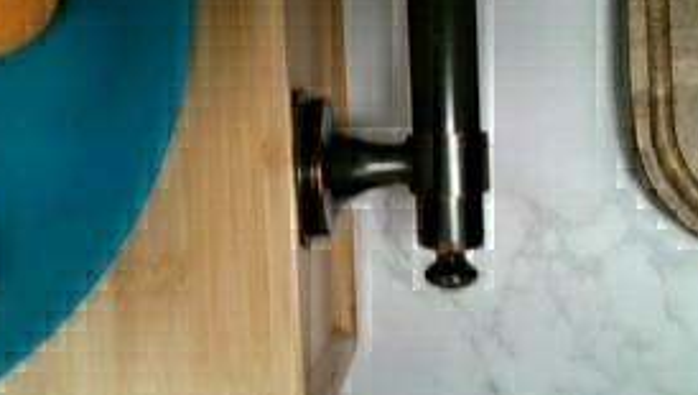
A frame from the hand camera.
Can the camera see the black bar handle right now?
yep
